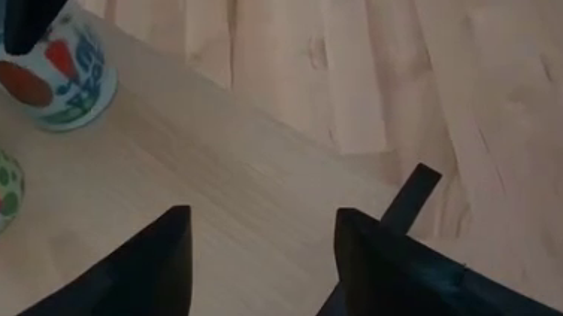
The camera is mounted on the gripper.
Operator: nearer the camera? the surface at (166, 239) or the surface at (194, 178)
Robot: surface at (166, 239)
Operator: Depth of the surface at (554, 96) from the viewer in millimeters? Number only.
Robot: 435
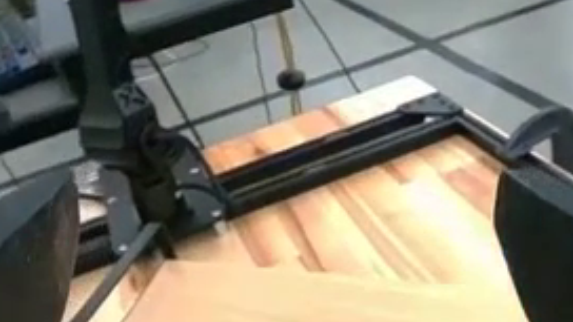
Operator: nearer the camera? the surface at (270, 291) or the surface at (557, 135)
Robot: surface at (270, 291)
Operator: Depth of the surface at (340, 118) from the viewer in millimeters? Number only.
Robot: 930
